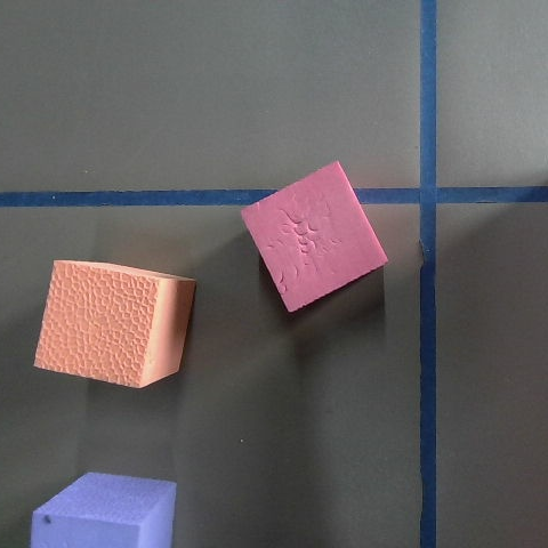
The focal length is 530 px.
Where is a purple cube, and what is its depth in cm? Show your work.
Pixel: (105, 510)
Edge pixels: (37, 510), (172, 510)
Size in the image = 172 - 37 = 135 px
Real size: about 7.7 cm
Depth = focal length * real size / size in the image = 530 * 7.7 / 135 = 30.2 cm
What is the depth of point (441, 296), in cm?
33.7
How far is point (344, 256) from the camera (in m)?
0.282
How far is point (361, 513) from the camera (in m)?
0.337
